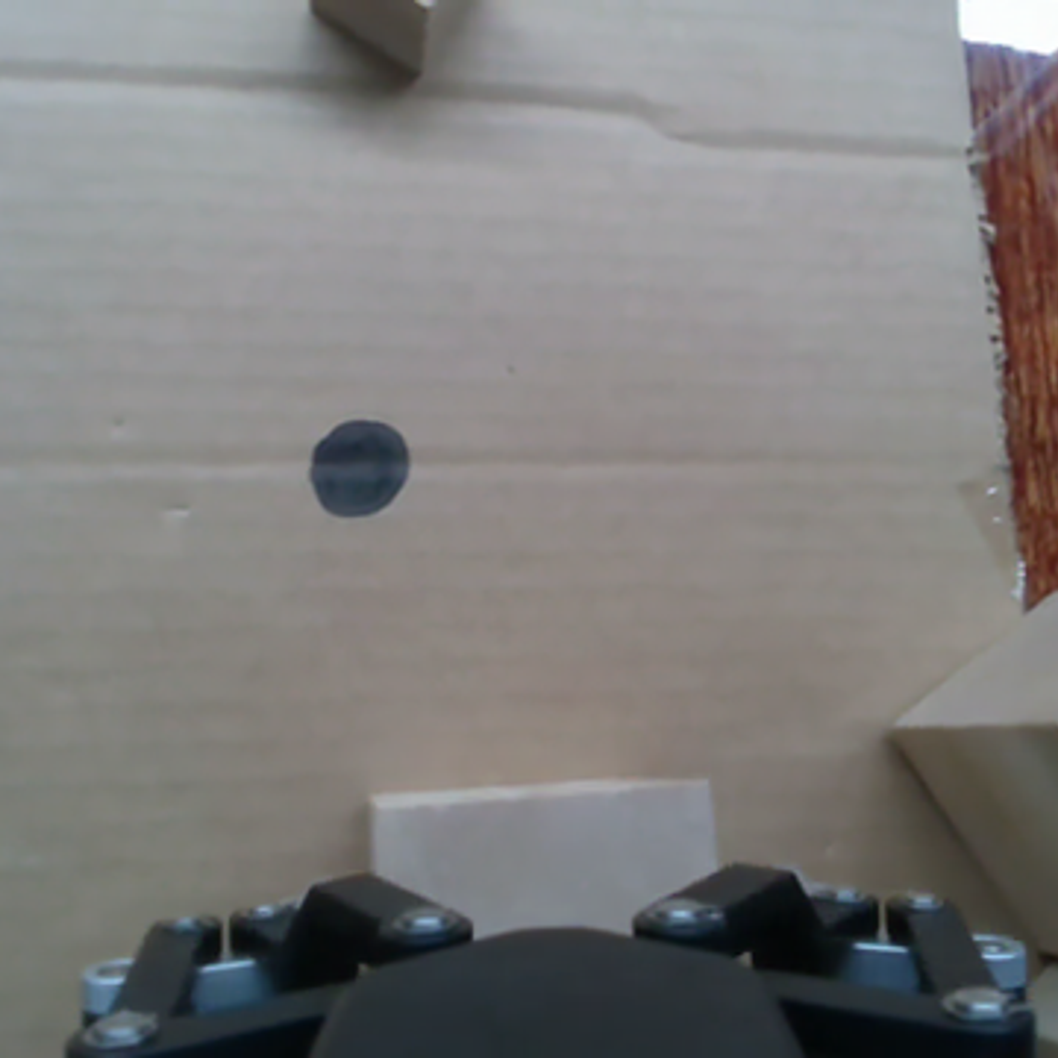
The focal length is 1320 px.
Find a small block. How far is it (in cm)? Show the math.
Location: (562, 853)
Edges: (375, 862), (715, 855)
Size in pixels = sqrt((715 - 375)**2 + (862 - 855)**2) = 340 px
Real size ~ 5.9 cm
Depth = focal length * real size / size in pixels = 1320 * 5.9 / 340 = 22.9 cm
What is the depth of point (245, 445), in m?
0.288
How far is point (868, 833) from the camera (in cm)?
29.9
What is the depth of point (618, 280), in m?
0.310
